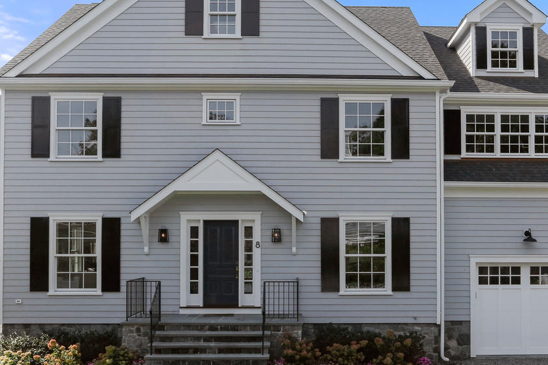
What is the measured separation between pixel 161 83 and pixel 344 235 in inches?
212

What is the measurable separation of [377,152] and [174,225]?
4955 mm

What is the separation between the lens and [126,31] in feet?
40.6

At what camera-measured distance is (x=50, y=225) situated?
11.9 metres

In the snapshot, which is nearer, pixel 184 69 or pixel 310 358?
pixel 310 358

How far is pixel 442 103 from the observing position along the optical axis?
474 inches

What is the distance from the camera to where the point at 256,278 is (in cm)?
1160

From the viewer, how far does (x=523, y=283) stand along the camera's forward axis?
1175 centimetres

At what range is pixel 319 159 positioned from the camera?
1177cm

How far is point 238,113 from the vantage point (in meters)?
12.0

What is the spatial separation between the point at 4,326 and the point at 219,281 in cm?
481

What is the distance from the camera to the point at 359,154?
38.7 feet

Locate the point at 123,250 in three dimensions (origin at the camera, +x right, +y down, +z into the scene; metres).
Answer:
(-3.36, 1.54, 11.77)

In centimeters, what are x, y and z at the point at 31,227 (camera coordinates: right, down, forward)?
(-541, 103, 1192)

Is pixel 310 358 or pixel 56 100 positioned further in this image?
pixel 56 100

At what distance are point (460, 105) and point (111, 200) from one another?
343 inches

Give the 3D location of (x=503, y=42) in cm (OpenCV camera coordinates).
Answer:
(613, -373, 1340)

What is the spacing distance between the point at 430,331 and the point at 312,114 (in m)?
5.65

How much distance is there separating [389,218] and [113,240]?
6.25 m

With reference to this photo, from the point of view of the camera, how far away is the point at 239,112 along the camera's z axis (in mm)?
12011
